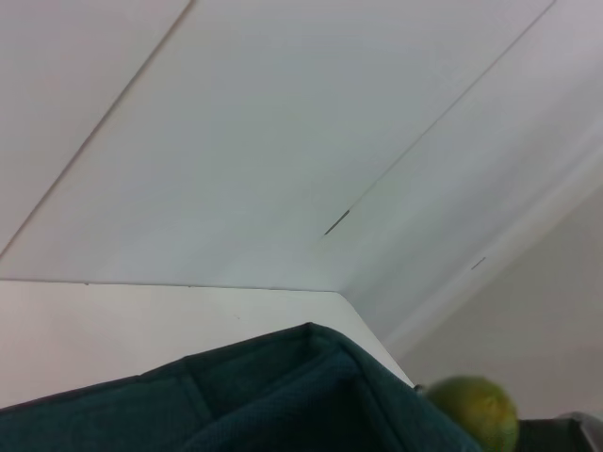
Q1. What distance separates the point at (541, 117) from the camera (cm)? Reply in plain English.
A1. From the lens, the point at (541, 117) is about 81.1 centimeters away.

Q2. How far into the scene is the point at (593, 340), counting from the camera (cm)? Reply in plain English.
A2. The distance between the lens and the point at (593, 340) is 145.3 centimeters.

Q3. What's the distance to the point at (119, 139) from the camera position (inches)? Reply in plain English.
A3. The depth of the point at (119, 139) is 15.1 inches.

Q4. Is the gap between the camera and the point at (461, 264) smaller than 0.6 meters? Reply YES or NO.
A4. NO

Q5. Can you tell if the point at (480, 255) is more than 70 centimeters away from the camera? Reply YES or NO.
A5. YES

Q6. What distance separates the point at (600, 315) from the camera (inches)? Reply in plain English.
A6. The point at (600, 315) appears at a camera distance of 56.7 inches.

